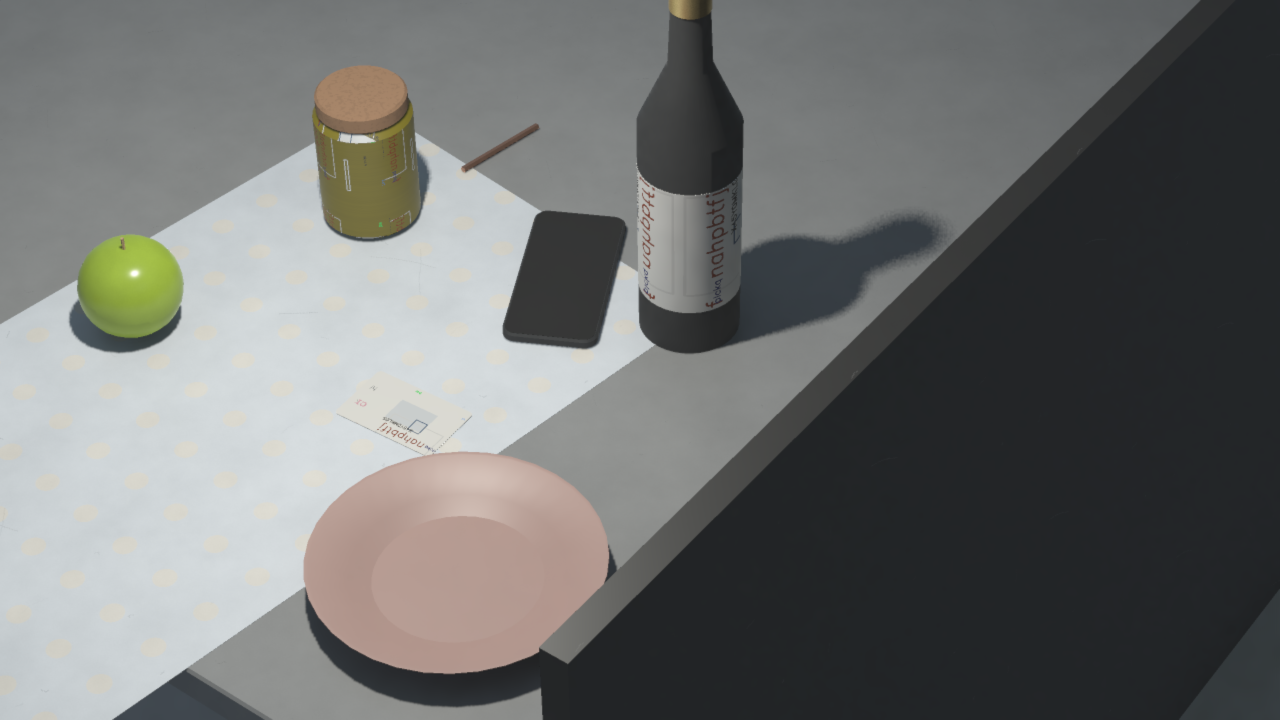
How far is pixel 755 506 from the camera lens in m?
1.58

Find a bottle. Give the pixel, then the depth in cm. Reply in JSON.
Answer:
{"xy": [689, 193], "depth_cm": 189.6}

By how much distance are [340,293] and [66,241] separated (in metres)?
0.23

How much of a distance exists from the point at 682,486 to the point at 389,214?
0.35 metres

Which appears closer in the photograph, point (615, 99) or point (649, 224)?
point (649, 224)

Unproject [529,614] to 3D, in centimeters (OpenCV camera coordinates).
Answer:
(-7.4, 17.0, 179.9)

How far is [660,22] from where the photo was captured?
2.31m

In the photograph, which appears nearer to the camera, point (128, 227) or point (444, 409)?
point (444, 409)

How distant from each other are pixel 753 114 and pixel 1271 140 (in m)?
0.42

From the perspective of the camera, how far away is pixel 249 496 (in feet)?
6.20

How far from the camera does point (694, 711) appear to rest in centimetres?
162.8

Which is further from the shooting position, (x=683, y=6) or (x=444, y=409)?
(x=444, y=409)

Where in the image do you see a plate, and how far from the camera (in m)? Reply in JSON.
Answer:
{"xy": [454, 561], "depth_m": 1.837}

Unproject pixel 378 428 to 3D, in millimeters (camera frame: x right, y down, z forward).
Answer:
(-188, 49, 1940)

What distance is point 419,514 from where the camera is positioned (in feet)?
6.12

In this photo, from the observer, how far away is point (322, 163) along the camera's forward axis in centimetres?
206.4

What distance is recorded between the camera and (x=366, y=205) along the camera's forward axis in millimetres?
2070

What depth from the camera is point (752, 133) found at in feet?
7.21

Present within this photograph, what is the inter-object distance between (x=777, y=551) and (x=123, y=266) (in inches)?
23.63
